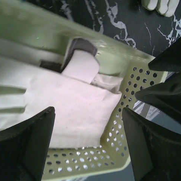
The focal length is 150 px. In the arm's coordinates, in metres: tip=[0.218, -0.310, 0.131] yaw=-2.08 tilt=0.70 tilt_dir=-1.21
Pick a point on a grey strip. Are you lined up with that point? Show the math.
Grey strip: at (80, 49)
Where the gripper would land if lowered vertically: (61, 86)
Gap right in the picture ≈ 0.020 m
Gap up in the picture ≈ 0.055 m
Picture right, in the arm's axes = (cos(yaw), sin(yaw)) = (cos(-2.08), sin(-2.08)) = (-0.487, -0.873)
Picture up, in the arm's axes = (-sin(yaw), cos(yaw)) = (0.873, -0.487)
Move = gap right × picture right + gap up × picture up = 0.020 × (-0.487, -0.873) + 0.055 × (0.873, -0.487) = (0.038, -0.044) m
Target = tip + move = (0.218, -0.310) + (0.038, -0.044) = (0.256, -0.354) m
Distance to move = √(0.038² + (-0.044)²) = 0.058 m
Lined up (within 0.02 m)? 0.058 ≥ 0.02, so no
